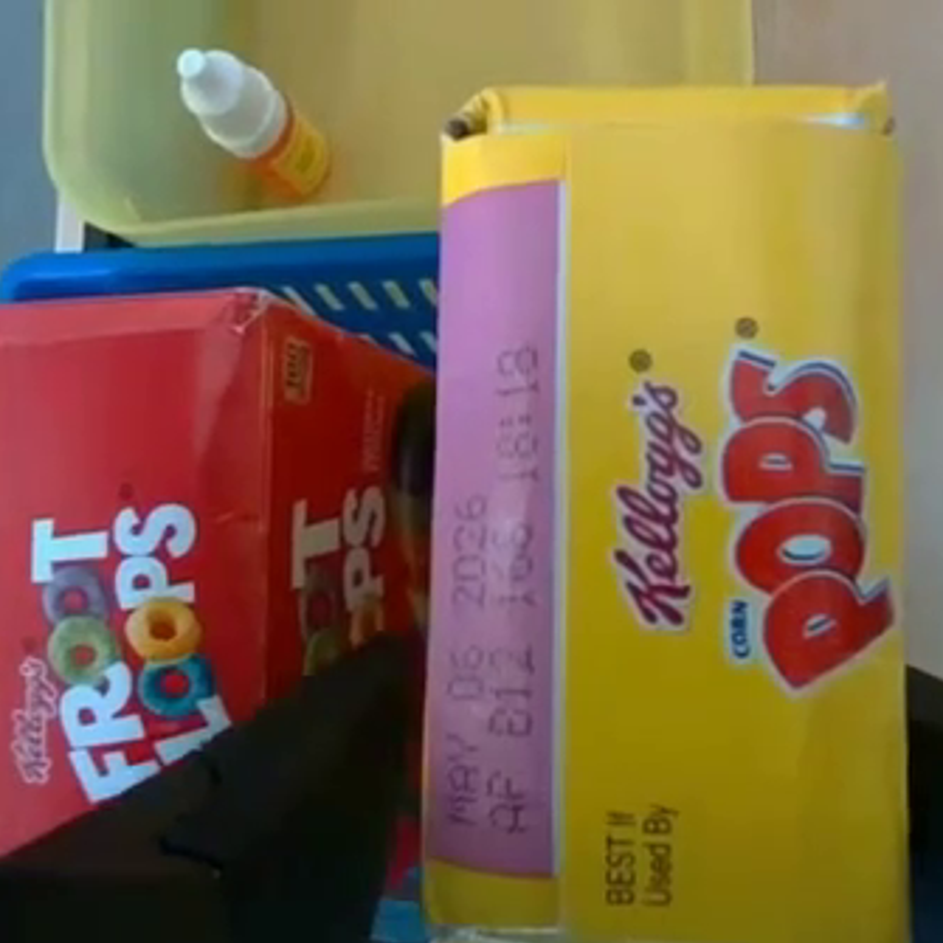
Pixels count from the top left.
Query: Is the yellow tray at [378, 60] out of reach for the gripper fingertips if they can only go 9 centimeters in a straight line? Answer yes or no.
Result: Yes.
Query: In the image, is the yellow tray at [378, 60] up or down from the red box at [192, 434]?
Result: up
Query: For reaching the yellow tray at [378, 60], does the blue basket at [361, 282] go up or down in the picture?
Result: up
